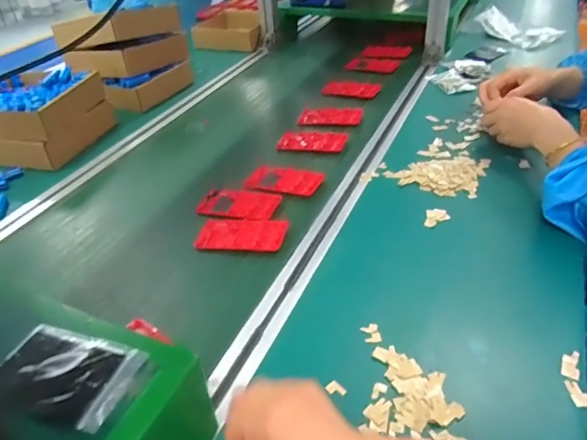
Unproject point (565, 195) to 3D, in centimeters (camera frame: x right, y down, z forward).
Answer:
(34.3, -3.0, 61.2)

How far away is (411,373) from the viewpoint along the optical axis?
1.584 feet

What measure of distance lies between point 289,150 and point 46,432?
612 millimetres

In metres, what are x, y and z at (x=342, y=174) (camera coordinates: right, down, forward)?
(0.078, -0.073, 0.776)

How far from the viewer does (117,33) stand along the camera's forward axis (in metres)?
0.953

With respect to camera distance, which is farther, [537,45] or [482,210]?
[537,45]

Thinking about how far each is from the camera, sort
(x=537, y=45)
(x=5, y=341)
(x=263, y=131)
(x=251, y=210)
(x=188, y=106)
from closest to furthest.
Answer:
(x=5, y=341) → (x=251, y=210) → (x=263, y=131) → (x=188, y=106) → (x=537, y=45)

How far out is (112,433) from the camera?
339 mm

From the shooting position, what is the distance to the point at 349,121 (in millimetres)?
924

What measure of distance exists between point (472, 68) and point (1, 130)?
36.99 inches

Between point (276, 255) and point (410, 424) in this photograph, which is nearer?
point (410, 424)

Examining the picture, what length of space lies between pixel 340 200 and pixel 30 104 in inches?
22.06

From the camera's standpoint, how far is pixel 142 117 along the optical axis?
3.288ft

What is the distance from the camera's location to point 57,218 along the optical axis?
0.752 m

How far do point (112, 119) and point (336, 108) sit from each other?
0.454 meters

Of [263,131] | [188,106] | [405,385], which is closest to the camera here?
[405,385]

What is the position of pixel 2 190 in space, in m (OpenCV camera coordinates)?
(-0.472, -0.048, 0.791)

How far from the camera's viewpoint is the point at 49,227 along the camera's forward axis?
0.730 m

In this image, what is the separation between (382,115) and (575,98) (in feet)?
1.146

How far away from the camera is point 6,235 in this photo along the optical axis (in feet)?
2.338

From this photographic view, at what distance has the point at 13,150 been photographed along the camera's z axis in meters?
0.829

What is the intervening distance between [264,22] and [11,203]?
795mm

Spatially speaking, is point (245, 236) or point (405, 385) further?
point (245, 236)
